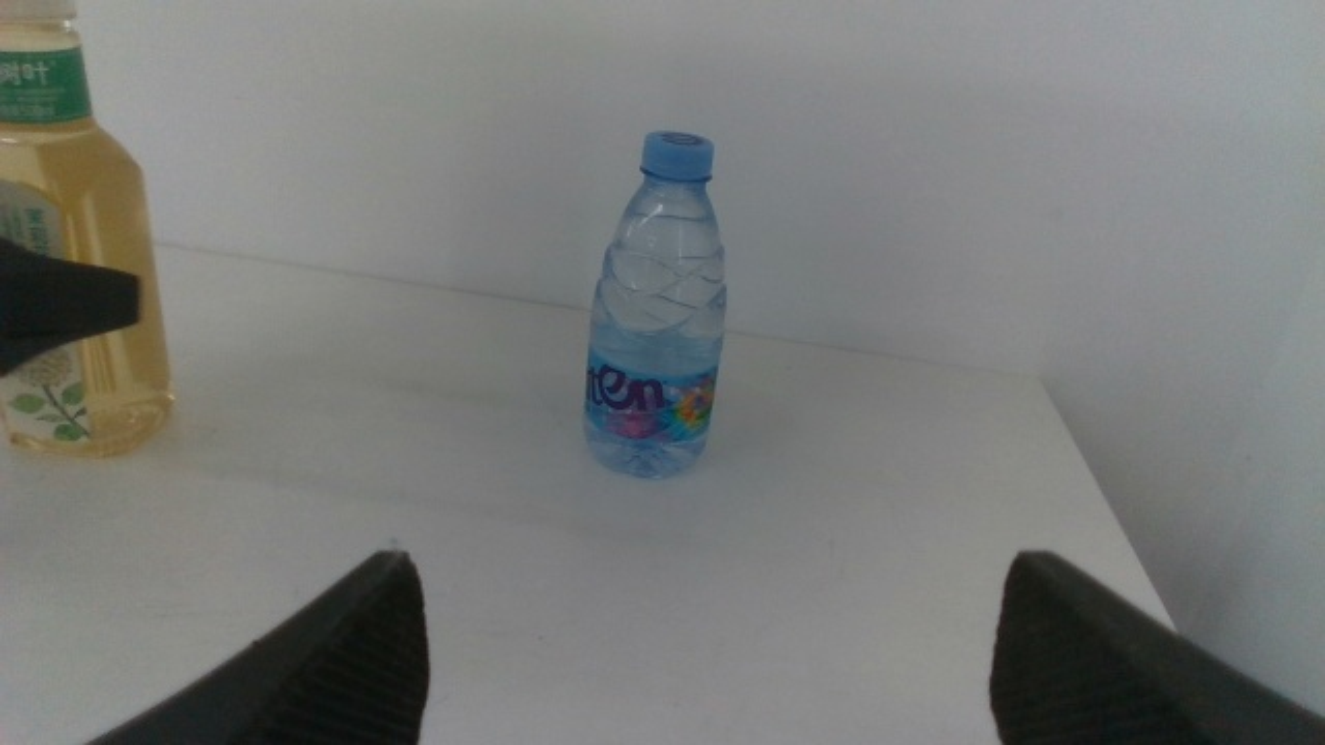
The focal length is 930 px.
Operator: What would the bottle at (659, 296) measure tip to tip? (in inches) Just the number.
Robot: 6.6
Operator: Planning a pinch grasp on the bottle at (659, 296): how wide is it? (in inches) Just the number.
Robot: 2.4
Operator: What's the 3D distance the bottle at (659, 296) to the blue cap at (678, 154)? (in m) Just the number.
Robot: 0.064
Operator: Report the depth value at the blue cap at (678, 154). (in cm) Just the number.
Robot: 39.9
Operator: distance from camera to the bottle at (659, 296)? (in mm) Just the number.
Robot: 423
